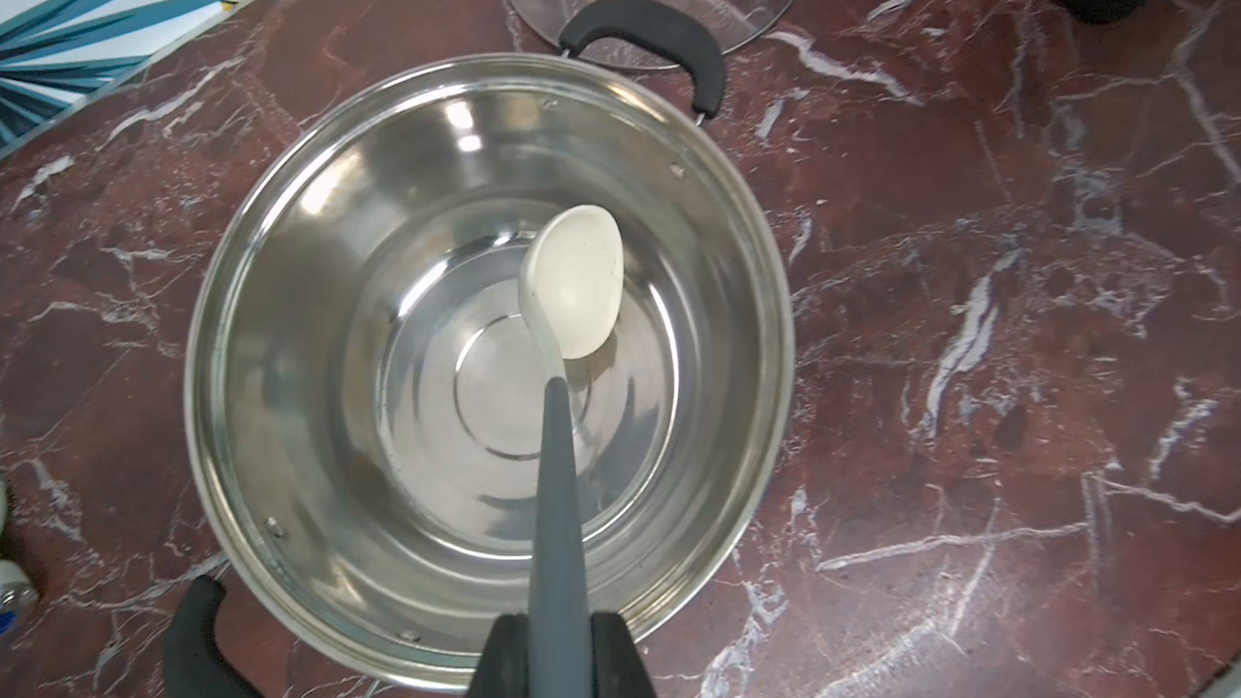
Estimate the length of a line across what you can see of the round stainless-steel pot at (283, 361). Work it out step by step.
Physical size ≈ 25.7 cm
Edges: (189, 451), (787, 278)
Apparent size = √((787 − 189)² + (451 − 278)²) = 623 px
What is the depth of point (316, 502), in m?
0.263
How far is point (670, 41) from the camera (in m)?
0.260
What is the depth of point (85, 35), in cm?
44.0
